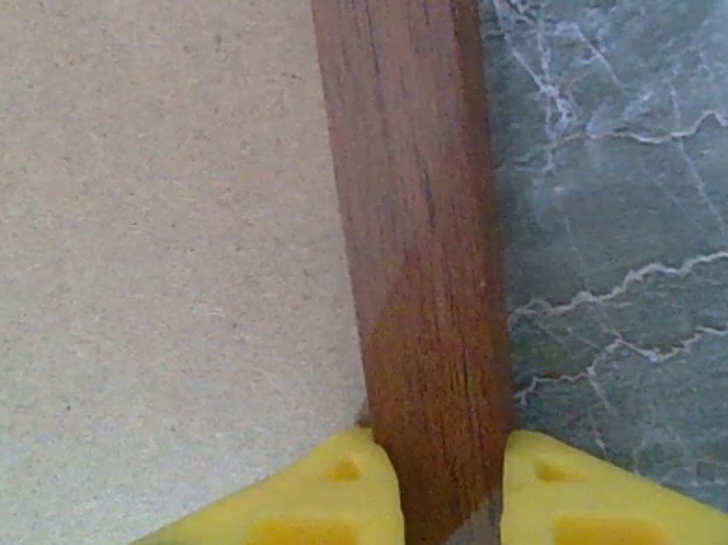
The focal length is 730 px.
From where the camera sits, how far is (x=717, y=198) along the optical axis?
0.08 metres

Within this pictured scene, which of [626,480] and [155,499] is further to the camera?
[155,499]

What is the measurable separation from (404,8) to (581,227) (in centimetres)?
3.4

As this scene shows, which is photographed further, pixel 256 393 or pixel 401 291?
pixel 256 393

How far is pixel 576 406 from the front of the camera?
96mm

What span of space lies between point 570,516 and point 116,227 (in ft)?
0.23

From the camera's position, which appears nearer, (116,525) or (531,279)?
(531,279)

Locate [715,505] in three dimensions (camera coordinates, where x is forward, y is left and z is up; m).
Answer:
(0.095, -0.047, -0.031)

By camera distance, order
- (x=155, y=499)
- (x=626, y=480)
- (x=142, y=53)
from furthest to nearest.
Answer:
1. (x=155, y=499)
2. (x=142, y=53)
3. (x=626, y=480)

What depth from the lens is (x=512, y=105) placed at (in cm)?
8.5

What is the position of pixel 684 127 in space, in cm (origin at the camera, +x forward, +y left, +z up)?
(8.0, -3.8, 1.7)

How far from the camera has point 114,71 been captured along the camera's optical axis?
0.324 ft

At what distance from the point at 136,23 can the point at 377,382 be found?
0.06 m

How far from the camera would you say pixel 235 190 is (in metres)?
0.10

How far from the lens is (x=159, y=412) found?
4.54 inches

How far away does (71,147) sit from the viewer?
0.342 ft

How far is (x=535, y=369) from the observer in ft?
0.32

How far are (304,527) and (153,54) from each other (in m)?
0.06

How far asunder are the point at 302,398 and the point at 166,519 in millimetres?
33

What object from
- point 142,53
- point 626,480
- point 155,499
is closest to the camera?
point 626,480

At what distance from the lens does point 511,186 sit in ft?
0.29

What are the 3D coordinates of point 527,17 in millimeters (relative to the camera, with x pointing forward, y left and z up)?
(81, -19, 30)

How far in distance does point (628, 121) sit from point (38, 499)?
0.357 ft
